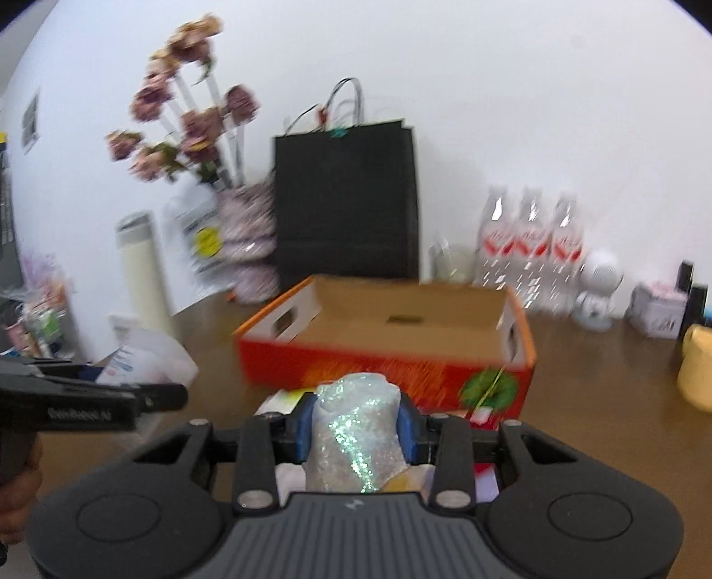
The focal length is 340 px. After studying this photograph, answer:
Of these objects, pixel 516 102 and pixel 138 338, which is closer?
pixel 138 338

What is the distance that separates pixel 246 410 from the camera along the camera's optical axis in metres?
0.34

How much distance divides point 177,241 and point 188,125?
0.35 m

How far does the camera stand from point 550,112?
45.4 cm

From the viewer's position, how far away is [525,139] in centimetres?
49.0

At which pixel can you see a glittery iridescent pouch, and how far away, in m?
(354, 436), 0.109 m

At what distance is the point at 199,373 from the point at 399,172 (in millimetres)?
410

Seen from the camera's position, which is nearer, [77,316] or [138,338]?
[138,338]

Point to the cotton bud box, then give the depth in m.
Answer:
(142, 359), 0.192 m

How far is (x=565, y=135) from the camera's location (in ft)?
1.50

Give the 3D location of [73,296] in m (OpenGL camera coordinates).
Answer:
(-1.418, 0.004, -1.254)

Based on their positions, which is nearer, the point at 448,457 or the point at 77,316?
the point at 448,457

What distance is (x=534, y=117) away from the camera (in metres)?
0.47

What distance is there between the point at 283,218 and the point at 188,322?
0.27 metres

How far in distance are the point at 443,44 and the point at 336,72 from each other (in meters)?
0.21

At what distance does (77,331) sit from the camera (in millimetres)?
1357

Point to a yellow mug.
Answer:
(698, 371)

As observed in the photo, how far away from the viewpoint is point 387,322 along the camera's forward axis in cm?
53.6

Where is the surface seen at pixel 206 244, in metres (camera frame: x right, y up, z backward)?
(-0.339, 0.107, -0.709)

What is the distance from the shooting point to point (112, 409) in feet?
0.40
